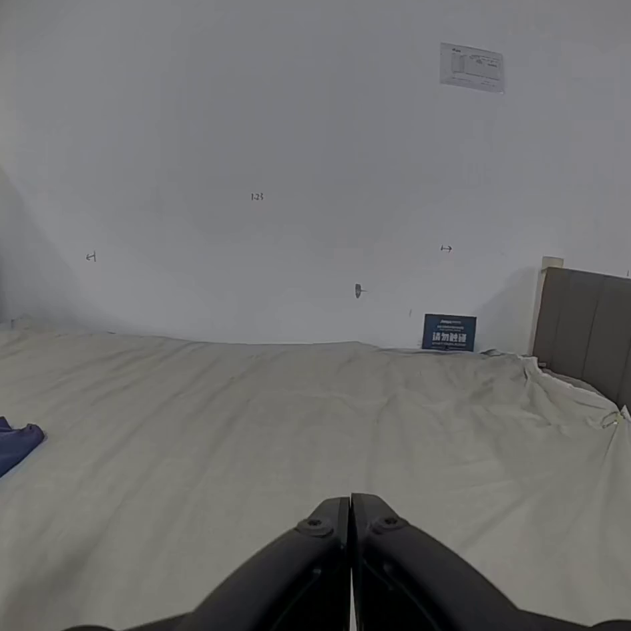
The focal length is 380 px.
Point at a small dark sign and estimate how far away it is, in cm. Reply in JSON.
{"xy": [445, 332], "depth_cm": 122.6}
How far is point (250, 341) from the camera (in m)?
1.222
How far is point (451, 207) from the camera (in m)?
1.135
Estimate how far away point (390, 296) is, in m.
1.199
